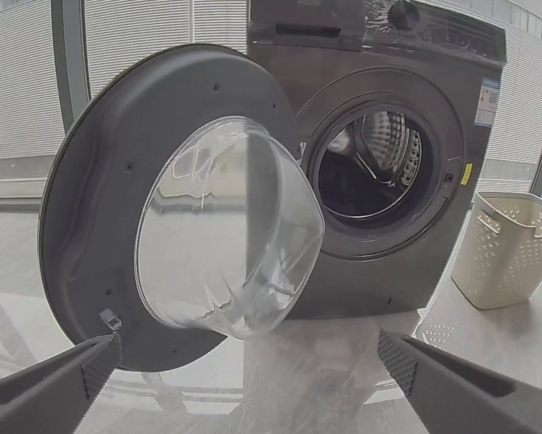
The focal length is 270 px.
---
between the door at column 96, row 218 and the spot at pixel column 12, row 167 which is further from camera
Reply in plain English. The spot at pixel column 12, row 167 is the more distant one.
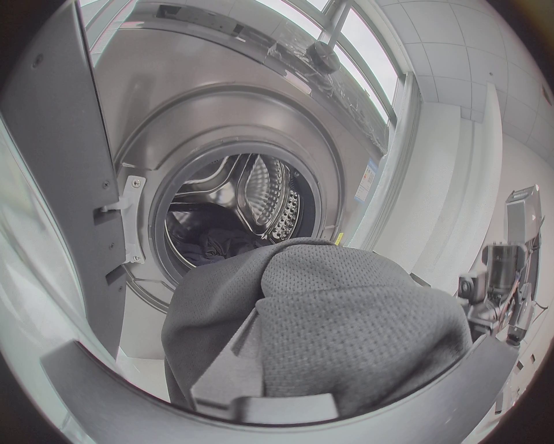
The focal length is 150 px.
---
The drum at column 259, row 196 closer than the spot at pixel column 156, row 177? no
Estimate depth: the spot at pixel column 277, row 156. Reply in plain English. Approximately 0.212m.
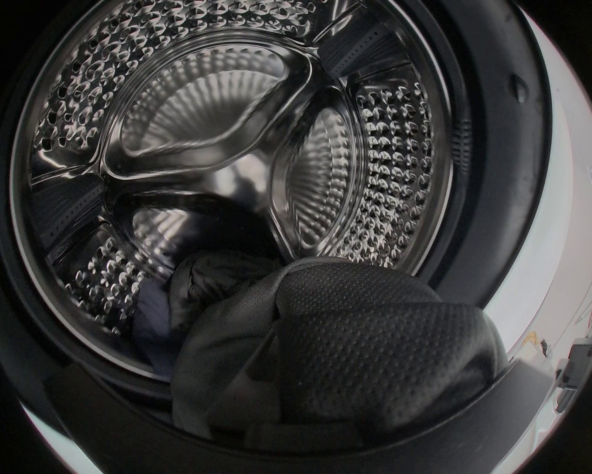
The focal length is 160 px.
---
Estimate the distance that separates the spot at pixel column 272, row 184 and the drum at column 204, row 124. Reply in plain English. Just about 0.134m.
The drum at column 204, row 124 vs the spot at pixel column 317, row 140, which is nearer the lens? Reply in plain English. The drum at column 204, row 124 is the nearer one.
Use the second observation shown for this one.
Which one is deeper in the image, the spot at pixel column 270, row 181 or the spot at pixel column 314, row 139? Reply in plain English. The spot at pixel column 270, row 181 is deeper.
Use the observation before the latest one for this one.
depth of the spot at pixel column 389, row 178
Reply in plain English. Approximately 1.503m.
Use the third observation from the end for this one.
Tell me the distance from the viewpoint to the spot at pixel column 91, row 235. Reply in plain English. It's about 0.198m away.
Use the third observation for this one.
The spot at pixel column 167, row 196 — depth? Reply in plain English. Somewhere near 0.198m.
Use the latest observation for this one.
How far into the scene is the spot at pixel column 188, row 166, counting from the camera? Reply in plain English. 0.189m from the camera.
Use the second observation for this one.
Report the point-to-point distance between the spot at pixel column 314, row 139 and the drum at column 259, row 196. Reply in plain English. Around 0.350m, point to point.
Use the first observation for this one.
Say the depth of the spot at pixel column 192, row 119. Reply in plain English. That's 0.253m.
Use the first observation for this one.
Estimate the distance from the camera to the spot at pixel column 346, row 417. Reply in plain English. That's 0.548m.
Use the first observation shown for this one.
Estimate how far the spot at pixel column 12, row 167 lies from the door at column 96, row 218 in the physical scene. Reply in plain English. Roughly 1.671m in a straight line.
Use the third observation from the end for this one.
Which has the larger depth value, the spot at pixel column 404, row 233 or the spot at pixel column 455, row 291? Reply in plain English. The spot at pixel column 455, row 291.
